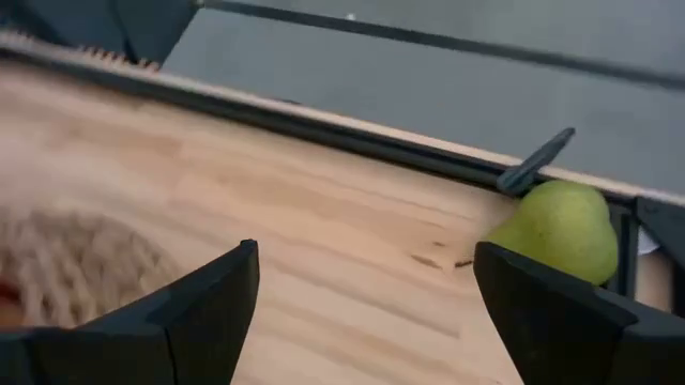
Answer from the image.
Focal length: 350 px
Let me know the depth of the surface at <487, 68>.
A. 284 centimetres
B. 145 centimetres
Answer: B
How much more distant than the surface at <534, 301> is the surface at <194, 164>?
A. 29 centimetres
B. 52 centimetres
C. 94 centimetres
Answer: A
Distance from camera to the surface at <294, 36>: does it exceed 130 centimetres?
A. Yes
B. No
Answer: A
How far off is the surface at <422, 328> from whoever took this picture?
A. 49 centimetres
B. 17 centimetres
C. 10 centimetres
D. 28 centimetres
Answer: D
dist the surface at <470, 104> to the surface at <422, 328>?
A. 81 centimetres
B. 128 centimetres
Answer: B
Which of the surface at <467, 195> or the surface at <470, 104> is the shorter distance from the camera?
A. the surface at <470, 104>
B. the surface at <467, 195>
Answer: B
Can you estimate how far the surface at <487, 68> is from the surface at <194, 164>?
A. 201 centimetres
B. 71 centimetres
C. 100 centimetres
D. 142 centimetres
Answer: D
